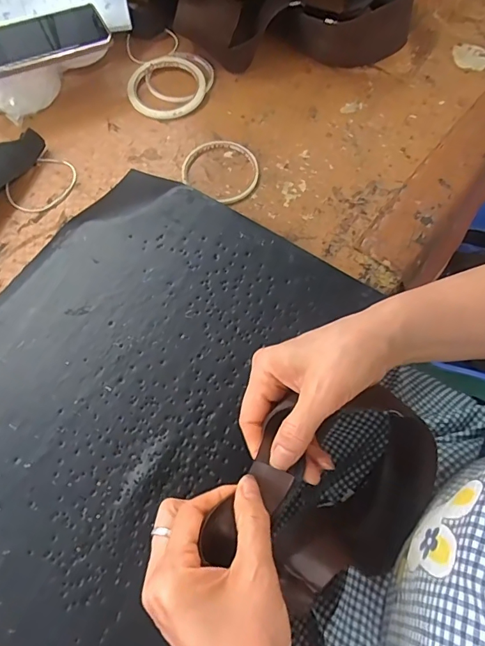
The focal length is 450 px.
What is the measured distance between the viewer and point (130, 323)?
0.405 meters

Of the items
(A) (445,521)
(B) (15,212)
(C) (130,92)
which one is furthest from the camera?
(C) (130,92)

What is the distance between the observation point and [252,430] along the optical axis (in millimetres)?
315

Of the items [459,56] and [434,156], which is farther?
[459,56]

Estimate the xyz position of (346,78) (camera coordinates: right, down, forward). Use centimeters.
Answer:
(13.1, -31.0, 55.6)

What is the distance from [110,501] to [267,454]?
13.2cm

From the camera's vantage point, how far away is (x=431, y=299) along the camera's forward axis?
12.28 inches

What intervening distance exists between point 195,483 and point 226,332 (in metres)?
0.127

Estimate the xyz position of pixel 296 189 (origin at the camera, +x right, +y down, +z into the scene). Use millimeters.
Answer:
(59, -147, 488)

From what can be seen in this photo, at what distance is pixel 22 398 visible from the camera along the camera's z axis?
378 millimetres

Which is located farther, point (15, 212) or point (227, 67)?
point (227, 67)

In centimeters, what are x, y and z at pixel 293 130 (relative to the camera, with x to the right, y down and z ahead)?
(6.0, -22.8, 52.2)

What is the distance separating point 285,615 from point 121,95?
1.826 ft

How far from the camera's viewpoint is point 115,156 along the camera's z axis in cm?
50.3

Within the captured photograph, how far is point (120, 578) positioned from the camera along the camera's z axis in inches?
13.09

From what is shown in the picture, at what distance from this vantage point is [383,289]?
0.443 m

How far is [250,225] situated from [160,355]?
0.159 metres

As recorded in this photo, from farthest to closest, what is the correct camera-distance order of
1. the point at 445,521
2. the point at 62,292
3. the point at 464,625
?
1. the point at 62,292
2. the point at 445,521
3. the point at 464,625

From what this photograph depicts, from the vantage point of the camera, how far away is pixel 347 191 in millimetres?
488

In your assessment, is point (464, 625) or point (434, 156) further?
point (434, 156)

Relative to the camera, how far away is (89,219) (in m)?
0.453

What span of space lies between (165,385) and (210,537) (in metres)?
0.133

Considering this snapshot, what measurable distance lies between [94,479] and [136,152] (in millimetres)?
349
